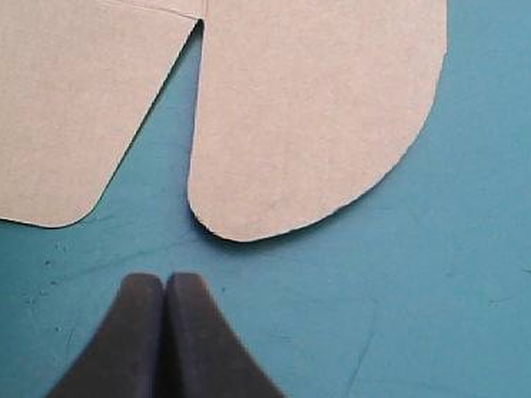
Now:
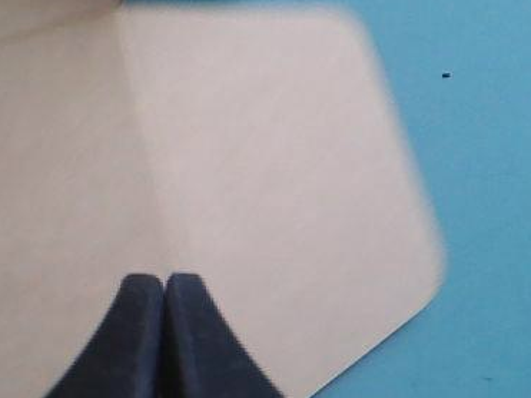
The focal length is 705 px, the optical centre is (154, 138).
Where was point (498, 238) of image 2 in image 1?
out of view
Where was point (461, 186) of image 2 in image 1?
[514, 79]
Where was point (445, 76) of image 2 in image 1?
out of view
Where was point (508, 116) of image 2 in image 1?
out of view
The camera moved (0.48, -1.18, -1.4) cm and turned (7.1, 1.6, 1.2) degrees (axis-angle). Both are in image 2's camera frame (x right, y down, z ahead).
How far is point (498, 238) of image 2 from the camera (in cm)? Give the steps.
In image 1: out of view, so can't triangulate
Depth ≈ 29.8 cm
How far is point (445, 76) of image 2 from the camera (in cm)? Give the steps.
In image 1: out of view, so can't triangulate
Depth ≈ 33.9 cm
